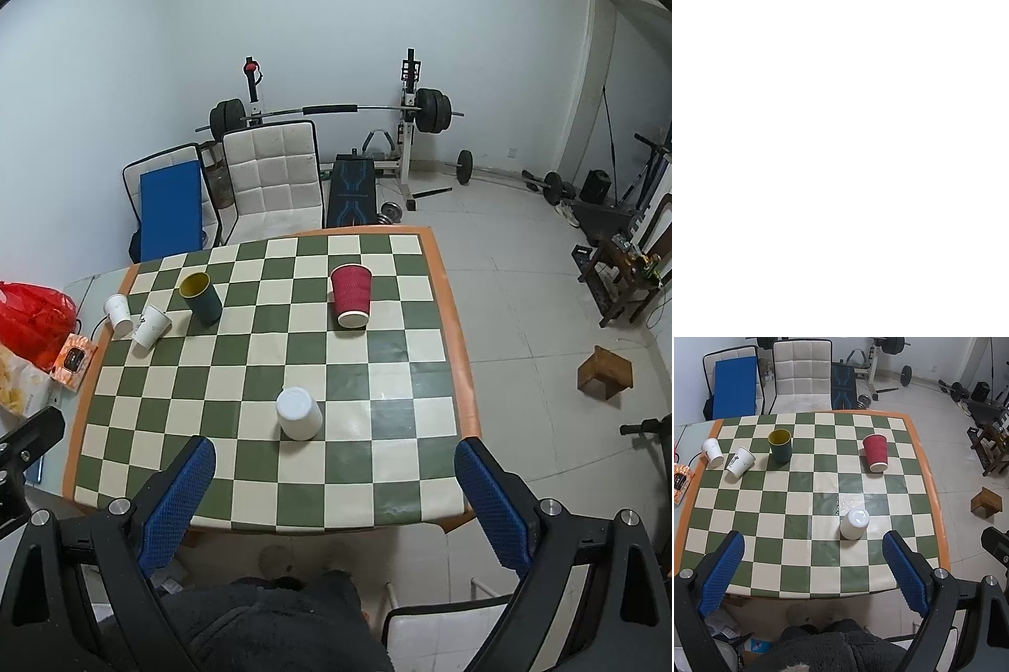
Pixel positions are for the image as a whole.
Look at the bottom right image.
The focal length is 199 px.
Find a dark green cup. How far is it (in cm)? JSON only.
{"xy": [780, 445], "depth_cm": 57.7}
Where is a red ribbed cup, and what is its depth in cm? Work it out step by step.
Position in the image: (875, 452)
Edges: (864, 454), (887, 452)
Apparent size = √((887 - 864)² + (454 - 452)²) = 23 px
Actual size ≈ 7.5 cm
Depth = focal length × actual size / apparent size = 199 × 7.5 / 23 = 64.9 cm
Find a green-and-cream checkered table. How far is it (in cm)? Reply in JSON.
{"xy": [778, 516], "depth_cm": 56.1}
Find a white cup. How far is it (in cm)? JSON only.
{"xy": [854, 524], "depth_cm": 46.5}
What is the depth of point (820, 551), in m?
0.51
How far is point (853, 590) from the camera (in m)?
0.45
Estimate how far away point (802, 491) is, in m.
0.60
